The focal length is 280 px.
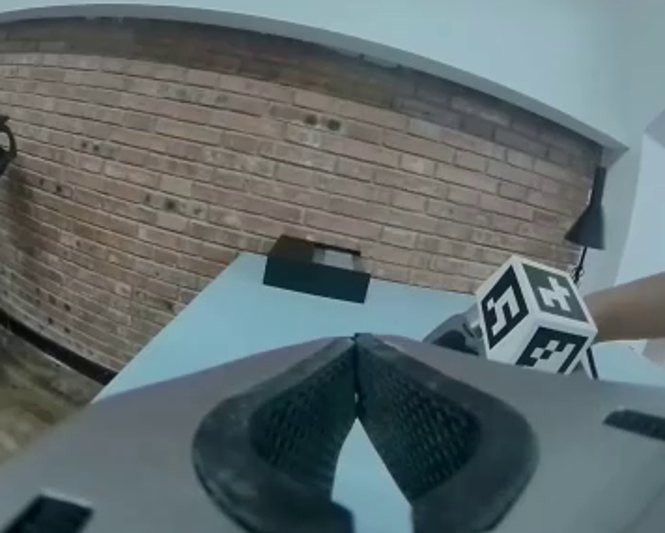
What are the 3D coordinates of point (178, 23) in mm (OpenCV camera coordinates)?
(-527, -753, 639)

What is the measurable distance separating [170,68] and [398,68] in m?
0.74

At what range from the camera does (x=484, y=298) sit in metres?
0.24

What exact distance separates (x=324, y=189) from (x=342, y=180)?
6.3 centimetres

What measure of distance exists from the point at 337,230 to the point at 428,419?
0.80m

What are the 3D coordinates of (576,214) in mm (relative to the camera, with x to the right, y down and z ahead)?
(935, -153, 863)

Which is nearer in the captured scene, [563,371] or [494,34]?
[563,371]

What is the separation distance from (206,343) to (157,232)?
60.3cm

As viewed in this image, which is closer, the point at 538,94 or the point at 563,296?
the point at 563,296

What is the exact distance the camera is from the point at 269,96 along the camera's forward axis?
73.3cm

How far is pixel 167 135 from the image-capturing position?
76.2 centimetres

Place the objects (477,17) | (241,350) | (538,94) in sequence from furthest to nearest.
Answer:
1. (538,94)
2. (477,17)
3. (241,350)

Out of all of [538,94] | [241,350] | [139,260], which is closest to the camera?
[241,350]

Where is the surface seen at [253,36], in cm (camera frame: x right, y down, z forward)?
(-25.9, -68.7, 66.7)

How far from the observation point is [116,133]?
753 mm

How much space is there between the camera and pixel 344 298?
2.317 ft

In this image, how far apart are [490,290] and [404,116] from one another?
714mm

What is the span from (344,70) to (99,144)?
87.2cm

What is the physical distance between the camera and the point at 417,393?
7.9cm

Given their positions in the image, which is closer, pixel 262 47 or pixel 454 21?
pixel 454 21

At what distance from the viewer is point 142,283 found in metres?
0.91

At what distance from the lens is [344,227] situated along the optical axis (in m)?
0.86

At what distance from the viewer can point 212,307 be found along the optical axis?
0.54 m
